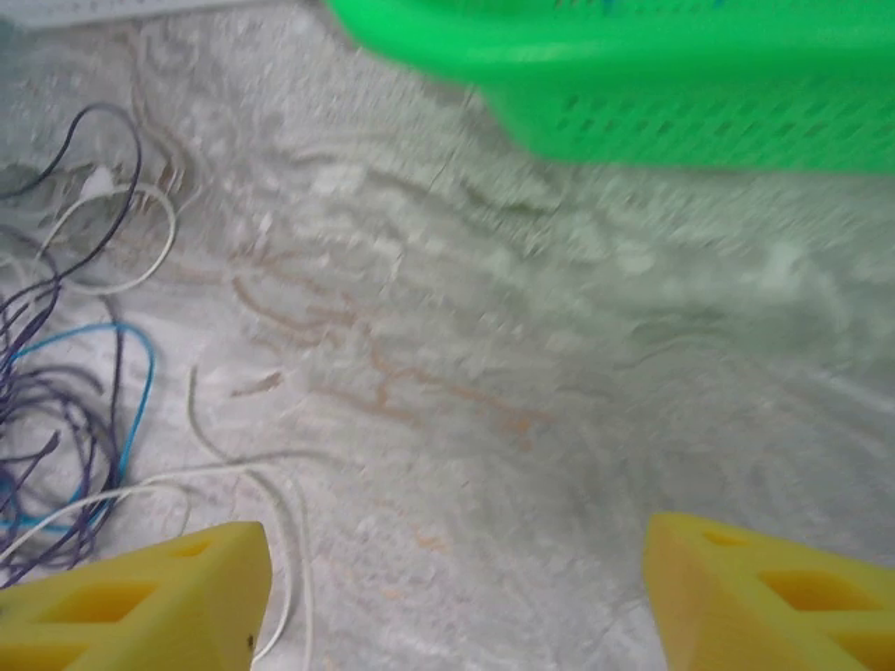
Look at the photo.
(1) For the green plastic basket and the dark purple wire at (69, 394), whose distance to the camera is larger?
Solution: The dark purple wire.
